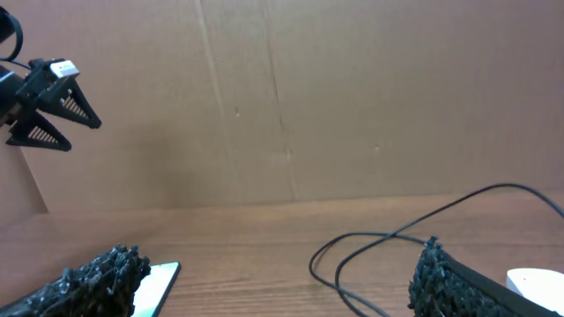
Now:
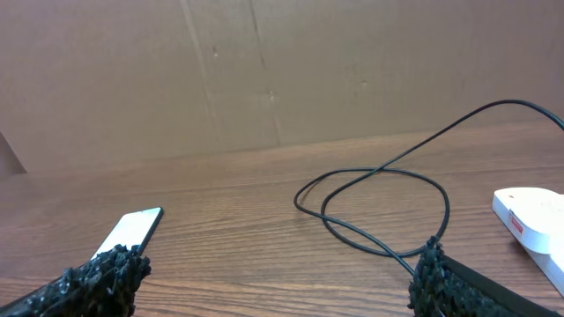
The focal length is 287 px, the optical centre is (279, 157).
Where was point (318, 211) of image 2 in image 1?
[332, 279]
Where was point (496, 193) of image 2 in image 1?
[509, 273]
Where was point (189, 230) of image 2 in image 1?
[205, 289]
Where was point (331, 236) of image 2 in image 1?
[345, 307]
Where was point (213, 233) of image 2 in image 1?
[229, 295]
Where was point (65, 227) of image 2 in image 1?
hidden
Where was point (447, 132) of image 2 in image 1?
[458, 197]
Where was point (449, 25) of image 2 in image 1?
[457, 99]
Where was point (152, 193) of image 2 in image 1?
[171, 245]
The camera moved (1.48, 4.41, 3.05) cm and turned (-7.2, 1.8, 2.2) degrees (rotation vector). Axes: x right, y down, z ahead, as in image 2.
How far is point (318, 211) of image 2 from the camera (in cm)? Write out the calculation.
Same point in image 1: (332, 279)
Lens distortion: small
With the camera's turn undone = (332, 279) rotated by (7.2, -1.8, -2.2) degrees = (324, 236)
Parallax in y = 236 − 211 = 25 px
Pixels from centre = 236 − 157 = 79 px
Depth = (focal length × move down − pixels from centre × move ahead) / parallax = (287 × 4.41 − 79 × 3.05) / 25 = (1265.67 − 240.95) / 25 = 1024.72 / 25 = 41.0 cm
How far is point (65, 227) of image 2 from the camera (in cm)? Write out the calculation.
Same point in image 1: hidden, so can't triangulate
Depth ≈ 52.4 cm
